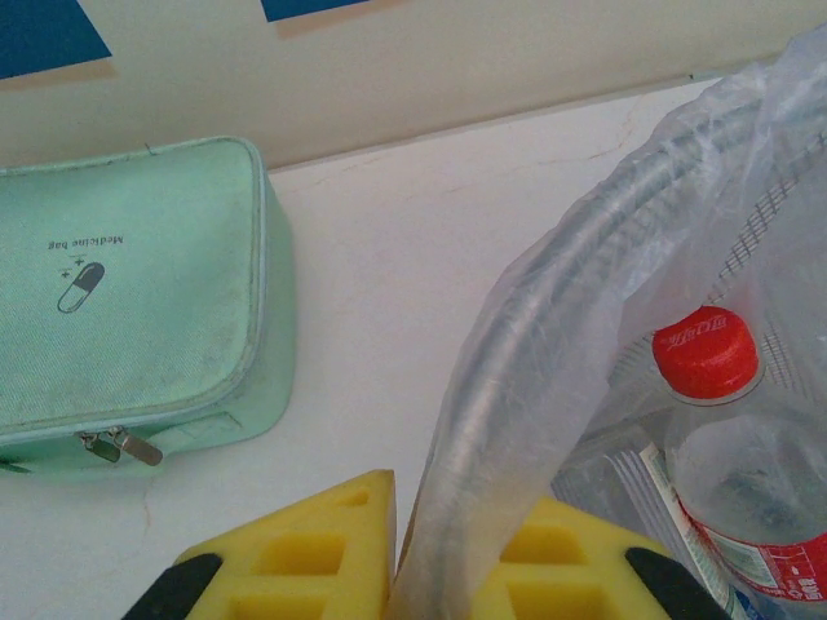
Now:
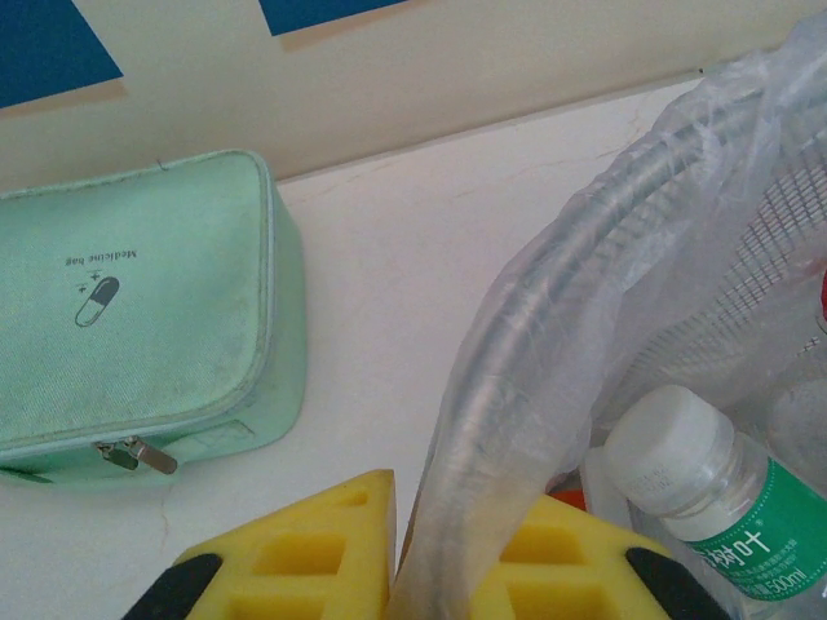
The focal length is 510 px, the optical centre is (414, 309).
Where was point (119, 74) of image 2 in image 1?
[108, 53]
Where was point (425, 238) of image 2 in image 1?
[417, 233]
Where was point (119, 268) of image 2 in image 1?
[104, 253]
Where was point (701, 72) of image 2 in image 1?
[691, 78]
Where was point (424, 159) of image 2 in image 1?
[417, 154]
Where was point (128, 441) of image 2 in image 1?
[112, 431]
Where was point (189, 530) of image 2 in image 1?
[172, 522]
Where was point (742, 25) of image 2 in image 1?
[733, 33]
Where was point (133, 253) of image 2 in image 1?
[120, 239]
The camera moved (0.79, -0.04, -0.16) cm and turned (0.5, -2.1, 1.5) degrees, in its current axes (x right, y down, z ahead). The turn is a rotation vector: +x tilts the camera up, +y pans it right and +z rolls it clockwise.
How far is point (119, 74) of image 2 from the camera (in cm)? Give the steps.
Match in image 1: (108, 53)
Lens distortion: small
Corrected for the turn = (108, 53) rotated by (-0.5, 2.1, -1.5) degrees = (128, 71)
Disparity in x = 128 - 119 = 9 px, too small to triangulate
Depth by eye ≈ 40.3 cm
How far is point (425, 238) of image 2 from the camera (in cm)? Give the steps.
Match in image 1: (417, 233)
Lens distortion: small
Corrected for the turn = (417, 233) rotated by (-0.5, 2.1, -1.5) degrees = (434, 237)
Disparity in x = 434 - 425 = 9 px, too small to triangulate
Depth by eye ≈ 44.8 cm
